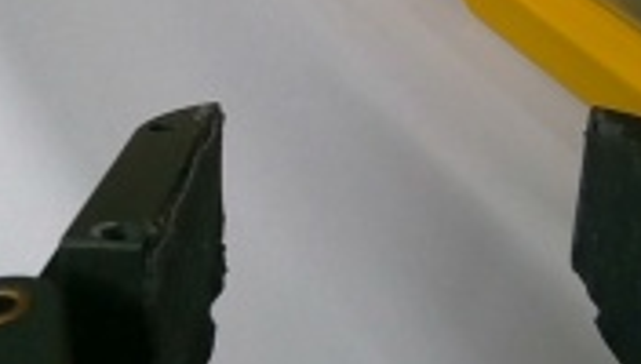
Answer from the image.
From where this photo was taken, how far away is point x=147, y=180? 84 millimeters
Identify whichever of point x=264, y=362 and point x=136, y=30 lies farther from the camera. point x=136, y=30
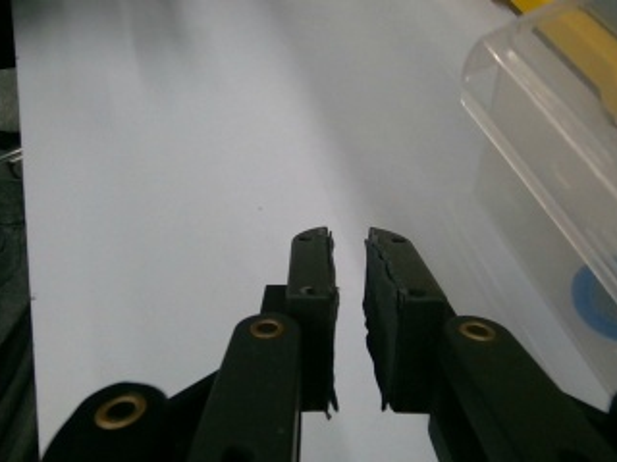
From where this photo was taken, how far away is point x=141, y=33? 297 millimeters
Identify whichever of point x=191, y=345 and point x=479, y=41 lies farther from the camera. point x=479, y=41
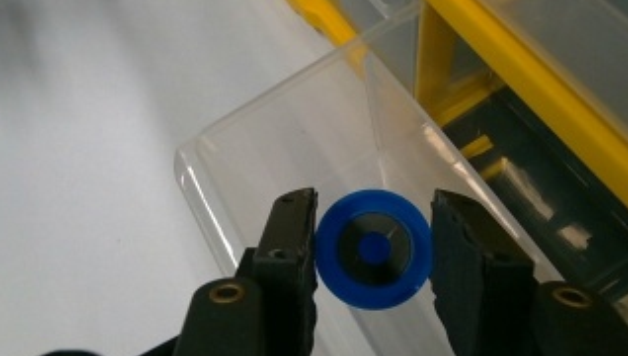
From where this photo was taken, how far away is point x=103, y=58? 318 millimeters
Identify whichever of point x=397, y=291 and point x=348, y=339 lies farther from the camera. point x=348, y=339
